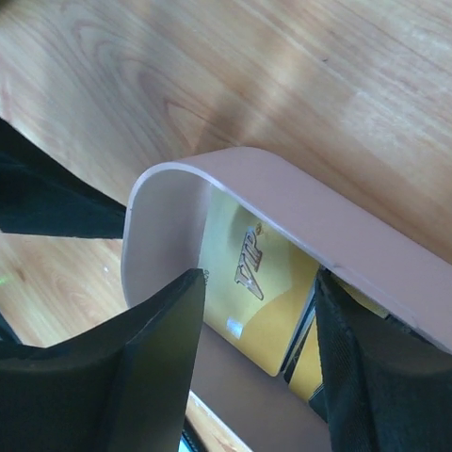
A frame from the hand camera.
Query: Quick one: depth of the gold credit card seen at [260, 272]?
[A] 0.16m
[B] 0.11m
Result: [A]
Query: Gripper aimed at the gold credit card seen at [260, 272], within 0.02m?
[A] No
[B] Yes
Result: [B]
